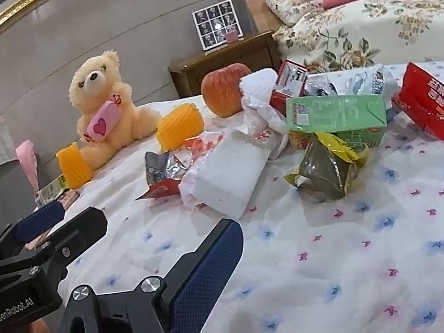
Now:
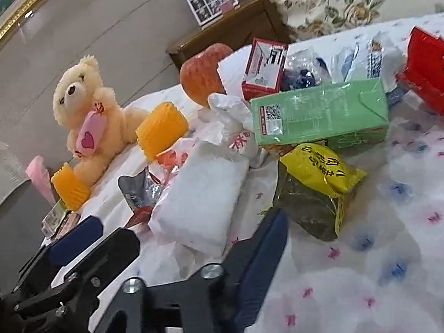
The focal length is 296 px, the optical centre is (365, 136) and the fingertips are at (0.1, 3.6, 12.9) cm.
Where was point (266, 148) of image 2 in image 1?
[292, 136]
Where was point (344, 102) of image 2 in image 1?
[355, 108]
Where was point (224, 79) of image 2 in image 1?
[246, 92]
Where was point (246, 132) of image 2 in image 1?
[268, 130]
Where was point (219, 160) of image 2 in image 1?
[248, 145]
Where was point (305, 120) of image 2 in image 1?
[326, 117]
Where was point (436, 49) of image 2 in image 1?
[423, 78]
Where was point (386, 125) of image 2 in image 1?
[383, 130]
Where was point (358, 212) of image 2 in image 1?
[358, 187]
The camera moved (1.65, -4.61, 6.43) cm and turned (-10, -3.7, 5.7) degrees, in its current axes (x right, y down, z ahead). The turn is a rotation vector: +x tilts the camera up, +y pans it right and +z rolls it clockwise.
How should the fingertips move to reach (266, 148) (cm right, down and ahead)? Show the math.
Match in image 1: (292, 136)
Lens distortion: small
With the camera's turn undone = (292, 136) rotated by (10, 3.7, -5.7) degrees = (309, 91)
Disparity in y = 91 - 148 = -57 px
Pixels from centre = 91 - 136 = -45 px
Depth = (focal length * move down - pixels from centre * move ahead) / disparity = (296 * (-4.61) - (-45) * 6.43) / (-57) = (-1364.56 - (-289.35)) / (-57) = -1075.21 / (-57) = 18.9 cm
Right of the camera: about -6.5 cm
Down from the camera: about 0.8 cm
Offset = (right, down, depth) - fingertips = (-6.5, 0.8, 18.9) - (0.1, 3.6, 12.9) = (-6.6, -2.8, 6.0) cm
If I closed now, would that point be between the fingertips? no
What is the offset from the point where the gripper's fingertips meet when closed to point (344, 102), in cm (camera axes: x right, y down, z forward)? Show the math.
Match in image 1: (355, 108)
Lens distortion: small
With the camera's turn undone = (355, 108) rotated by (10, 3.7, -5.7) degrees = (369, 55)
Disparity in y = 55 - 102 = -47 px
Pixels from centre = 55 - 136 = -81 px
Depth = (focal length * move down - pixels from centre * move ahead) / disparity = (296 * (-4.61) - (-81) * 6.43) / (-47) = (-1364.56 - (-520.83)) / (-47) = -843.73 / (-47) = 18.0 cm
Right of the camera = (x - centre x) * depth / focal length = (344 - 365) * 18.0 / 296 = -1.3 cm
Down from the camera = (y - centre y) * depth / focal length = (102 - 136) * 18.0 / 296 = -2.1 cm
Offset = (right, down, depth) - fingertips = (-1.3, -2.1, 18.0) - (0.1, 3.6, 12.9) = (-1.4, -5.7, 5.1) cm
If I closed now, would that point be between the fingertips? no
